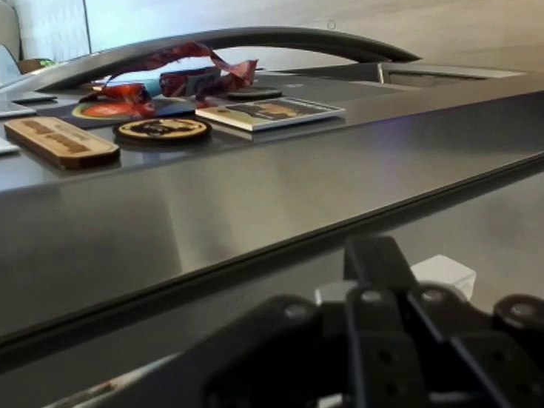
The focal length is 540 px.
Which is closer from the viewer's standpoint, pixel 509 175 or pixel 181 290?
pixel 181 290

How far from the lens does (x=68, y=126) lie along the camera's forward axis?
1.054 feet

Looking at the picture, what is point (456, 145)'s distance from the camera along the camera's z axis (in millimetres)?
445

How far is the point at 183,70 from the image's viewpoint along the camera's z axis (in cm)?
43.0

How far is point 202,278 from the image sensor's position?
306 millimetres

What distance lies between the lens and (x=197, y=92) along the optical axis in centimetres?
41.3

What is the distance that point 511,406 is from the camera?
8.5 centimetres

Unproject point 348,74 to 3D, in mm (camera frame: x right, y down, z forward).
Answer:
(105, -179, 754)

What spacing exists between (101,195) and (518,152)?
41.0cm

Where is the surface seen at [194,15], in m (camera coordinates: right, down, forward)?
(-0.348, -0.845, 2.445)

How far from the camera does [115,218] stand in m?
0.27

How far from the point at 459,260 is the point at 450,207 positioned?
0.185 ft

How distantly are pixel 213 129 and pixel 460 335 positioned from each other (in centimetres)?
25.8

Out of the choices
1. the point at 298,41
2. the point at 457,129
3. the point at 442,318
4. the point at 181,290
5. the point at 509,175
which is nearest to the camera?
the point at 442,318

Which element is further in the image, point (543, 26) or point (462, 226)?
point (543, 26)

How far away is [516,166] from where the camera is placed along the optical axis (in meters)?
0.52

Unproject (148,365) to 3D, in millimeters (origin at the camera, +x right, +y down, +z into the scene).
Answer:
(-64, 83, 278)

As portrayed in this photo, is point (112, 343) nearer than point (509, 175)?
Yes

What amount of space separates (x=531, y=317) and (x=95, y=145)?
0.22m

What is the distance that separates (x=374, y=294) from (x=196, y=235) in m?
0.18

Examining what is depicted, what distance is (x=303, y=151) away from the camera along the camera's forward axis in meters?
0.34

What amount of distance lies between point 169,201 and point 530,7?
1361mm

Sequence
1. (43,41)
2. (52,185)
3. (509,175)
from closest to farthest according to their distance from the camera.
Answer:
1. (52,185)
2. (509,175)
3. (43,41)
